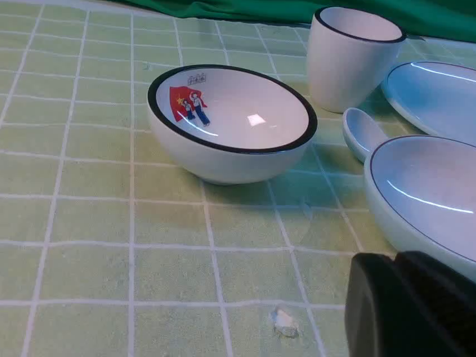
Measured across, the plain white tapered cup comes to 6.8 cm.
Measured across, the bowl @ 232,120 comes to 11.0 cm.
